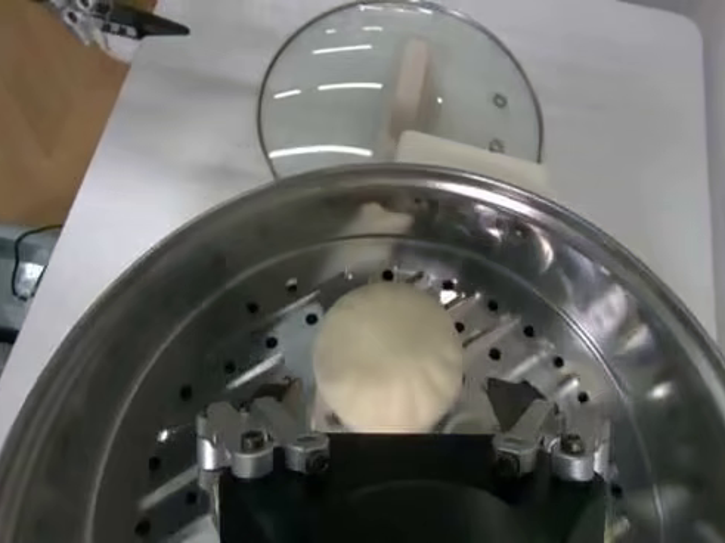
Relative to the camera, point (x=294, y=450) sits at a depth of 14.4 centimeters.
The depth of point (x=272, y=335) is 26.4 centimeters.
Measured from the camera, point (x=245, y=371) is 25.8 centimeters away.
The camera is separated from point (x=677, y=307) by 20.5 centimeters.
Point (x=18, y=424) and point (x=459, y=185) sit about 20.1 centimeters from each other.
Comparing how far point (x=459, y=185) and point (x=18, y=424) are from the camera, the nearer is point (x=18, y=424).
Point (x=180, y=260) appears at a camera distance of 20.6 centimeters.
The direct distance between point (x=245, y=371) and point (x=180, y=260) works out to 7.9 centimeters.
